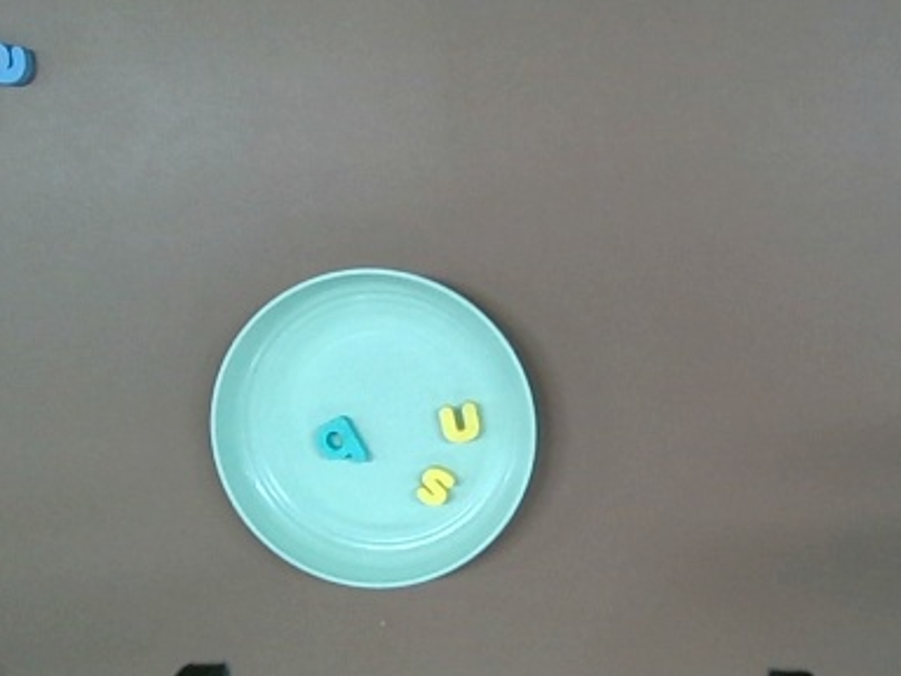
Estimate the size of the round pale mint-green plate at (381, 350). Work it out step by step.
True size ≈ 19.8 cm
Edge pixels: (259, 313), (489, 544)
Size in pixels = √((489 - 259)² + (544 - 313)²) = 326 px
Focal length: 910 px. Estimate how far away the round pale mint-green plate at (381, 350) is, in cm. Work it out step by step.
Distance from the camera = focal length × true size / size in pixels = 910 × 19.8 / 326 = 55.3 cm
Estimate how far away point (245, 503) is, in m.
0.56
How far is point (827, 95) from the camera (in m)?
0.55
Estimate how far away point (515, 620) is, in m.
0.59
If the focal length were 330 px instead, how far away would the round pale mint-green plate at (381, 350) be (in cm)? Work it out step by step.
Distance from the camera = focal length × true size / size in pixels = 330 × 19.8 / 326 = 20.0 cm
